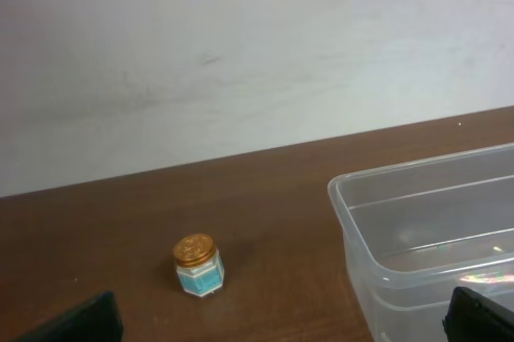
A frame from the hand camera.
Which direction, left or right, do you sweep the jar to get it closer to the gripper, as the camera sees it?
right
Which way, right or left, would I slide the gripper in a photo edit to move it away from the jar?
right
